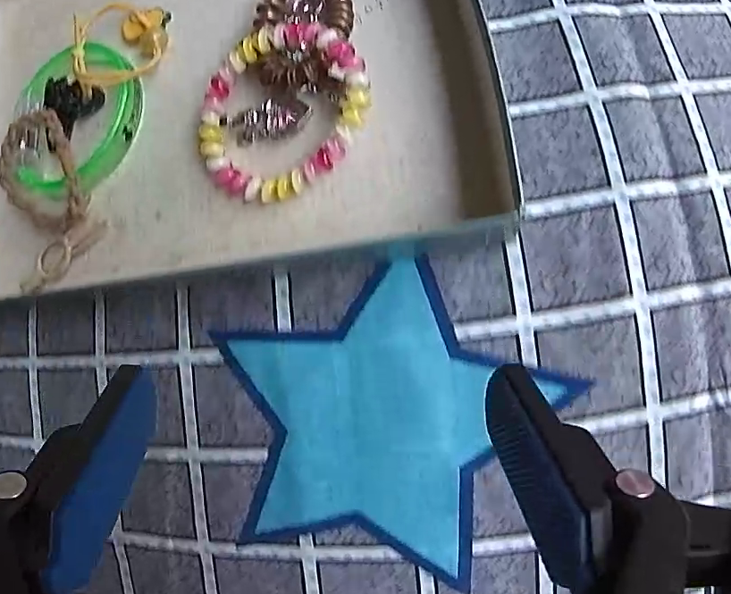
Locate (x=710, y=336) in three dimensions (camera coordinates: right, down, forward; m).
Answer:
(0.128, 0.018, 0.175)

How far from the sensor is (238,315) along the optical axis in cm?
21.1

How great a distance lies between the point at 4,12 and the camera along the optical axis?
0.875ft

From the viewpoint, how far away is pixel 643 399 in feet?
0.58

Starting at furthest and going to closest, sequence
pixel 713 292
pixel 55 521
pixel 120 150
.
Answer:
pixel 120 150, pixel 713 292, pixel 55 521

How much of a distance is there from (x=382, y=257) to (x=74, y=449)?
0.13 m

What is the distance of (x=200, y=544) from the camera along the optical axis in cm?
20.3

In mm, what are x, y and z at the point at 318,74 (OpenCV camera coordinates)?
(-17, -84, 196)

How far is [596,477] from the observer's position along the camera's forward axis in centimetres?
7.9

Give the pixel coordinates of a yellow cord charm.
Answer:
(147, 26)

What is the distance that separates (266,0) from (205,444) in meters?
0.18

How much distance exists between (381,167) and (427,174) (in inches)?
0.71

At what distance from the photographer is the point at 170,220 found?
0.716 feet

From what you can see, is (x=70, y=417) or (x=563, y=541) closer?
(x=563, y=541)

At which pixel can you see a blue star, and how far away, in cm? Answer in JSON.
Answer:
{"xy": [379, 410], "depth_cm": 19.7}

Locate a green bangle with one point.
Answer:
(124, 133)

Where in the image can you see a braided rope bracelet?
(39, 178)

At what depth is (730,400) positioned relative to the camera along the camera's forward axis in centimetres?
17.0

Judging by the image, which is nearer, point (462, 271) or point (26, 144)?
point (462, 271)

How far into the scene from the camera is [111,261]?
22.3 cm

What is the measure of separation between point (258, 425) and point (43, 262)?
0.435 feet

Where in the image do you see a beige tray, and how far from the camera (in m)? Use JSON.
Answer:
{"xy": [424, 124], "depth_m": 0.201}
